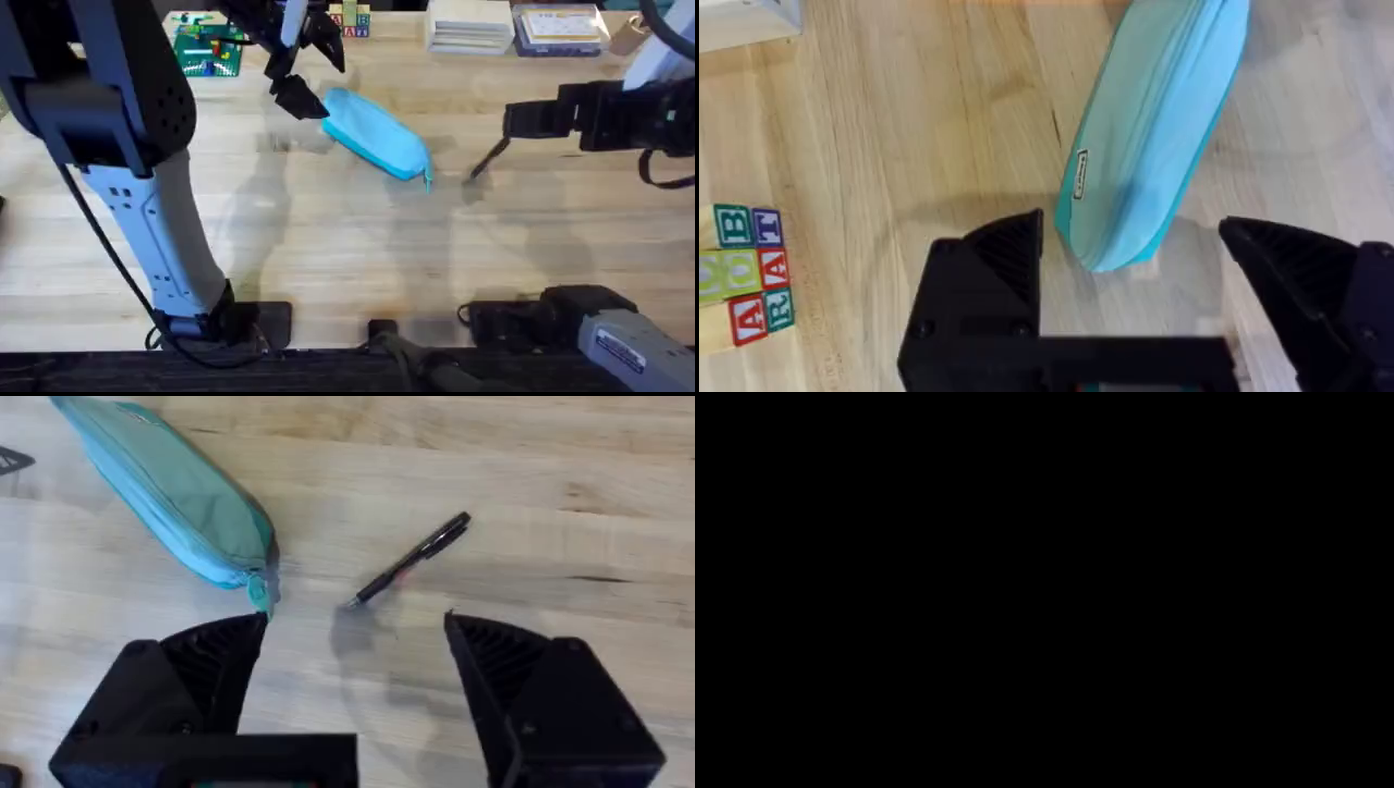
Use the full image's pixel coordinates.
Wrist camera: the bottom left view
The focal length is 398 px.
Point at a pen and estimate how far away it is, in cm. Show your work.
Pixel: (413, 560)
Opposite edges: (352, 605), (470, 515)
Apparent size = sqrt((470 - 352)^2 + (605 - 515)^2) = 148 px
Actual size: about 13.8 cm
Depth = focal length * actual size / apparent size = 398 * 13.8 / 148 = 37.1 cm
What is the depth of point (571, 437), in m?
0.362
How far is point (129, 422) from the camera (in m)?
0.346
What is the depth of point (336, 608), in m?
0.387
